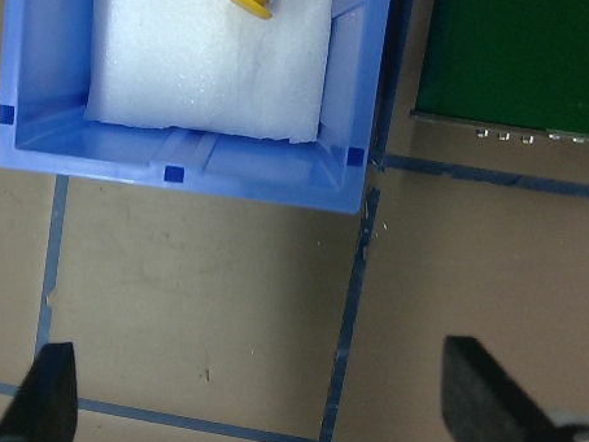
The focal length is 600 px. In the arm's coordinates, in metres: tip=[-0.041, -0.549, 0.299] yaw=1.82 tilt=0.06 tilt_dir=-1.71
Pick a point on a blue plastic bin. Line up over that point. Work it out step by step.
Blue plastic bin: at (43, 132)
Where the gripper would land: (249, 177)
Gap right in the picture ≈ -0.124 m
Gap up in the picture ≈ 0.046 m
Picture right, in the arm's axes = (cos(yaw), sin(yaw)) = (cos(1.82), sin(1.82)) = (-0.247, 0.969)
Picture up, in the arm's axes = (-sin(yaw), cos(yaw)) = (-0.969, -0.247)
Move = gap right × picture right + gap up × picture up = -0.124 × (-0.247, 0.969) + 0.046 × (-0.969, -0.247) = (-0.014, -0.132) m
Goal = tip + move = (-0.041, -0.549) + (-0.014, -0.132) = (-0.055, -0.681) m
Length of the move = √((-0.014)² + (-0.132)²) = 0.133 m
Lined up before the move (within 0.02 m)? 0.133 ≥ 0.02, so no
